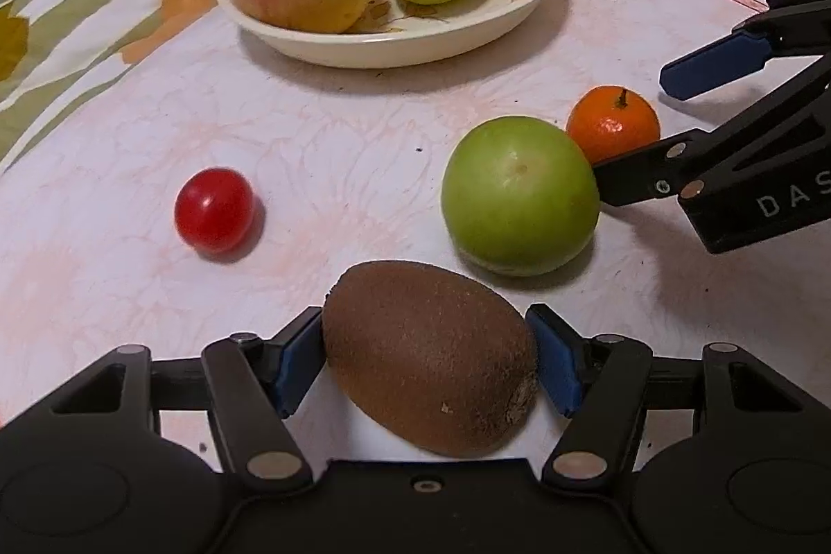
The estimated width of the kiwi located at [434, 355] is 6.5 cm.
The white bowl located at [480, 20] lies at roughly 21.8 cm from the camera.
Width-wise, the green apple located at [519, 192] comes in at 5.1 cm.
